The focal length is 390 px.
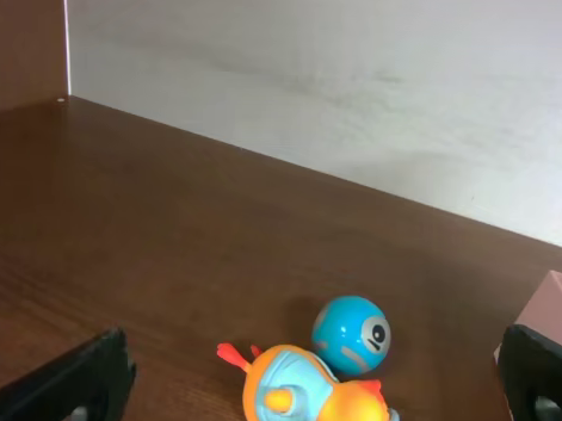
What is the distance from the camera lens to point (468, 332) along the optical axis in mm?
359

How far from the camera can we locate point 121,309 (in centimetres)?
31.8

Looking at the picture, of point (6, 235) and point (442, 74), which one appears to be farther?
point (442, 74)

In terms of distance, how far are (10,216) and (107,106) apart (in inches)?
14.34

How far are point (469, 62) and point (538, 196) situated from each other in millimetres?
226

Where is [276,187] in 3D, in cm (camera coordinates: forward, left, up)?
(55.1, 0.5, 3.2)

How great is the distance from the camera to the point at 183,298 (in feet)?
1.114

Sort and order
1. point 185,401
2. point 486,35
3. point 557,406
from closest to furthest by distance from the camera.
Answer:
point 557,406 → point 185,401 → point 486,35

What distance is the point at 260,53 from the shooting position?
0.590 metres

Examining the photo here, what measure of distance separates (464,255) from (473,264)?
1.7 centimetres

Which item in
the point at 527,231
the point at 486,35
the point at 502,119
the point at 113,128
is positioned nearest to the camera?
the point at 486,35

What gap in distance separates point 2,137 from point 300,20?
424 millimetres

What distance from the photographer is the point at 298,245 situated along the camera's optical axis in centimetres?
43.9

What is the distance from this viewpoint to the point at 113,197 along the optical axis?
45.6 cm

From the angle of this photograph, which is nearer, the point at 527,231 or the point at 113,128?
the point at 527,231

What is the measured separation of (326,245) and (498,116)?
0.315 meters

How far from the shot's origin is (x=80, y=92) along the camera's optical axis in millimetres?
717

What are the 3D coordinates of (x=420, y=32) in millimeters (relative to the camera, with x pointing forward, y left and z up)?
(510, -191, 243)

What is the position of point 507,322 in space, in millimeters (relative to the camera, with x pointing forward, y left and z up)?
(381, -237, -118)

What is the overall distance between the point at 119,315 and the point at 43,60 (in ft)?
1.804

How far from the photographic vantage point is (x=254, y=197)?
51.5 cm

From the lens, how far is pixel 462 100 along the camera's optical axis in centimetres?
52.5
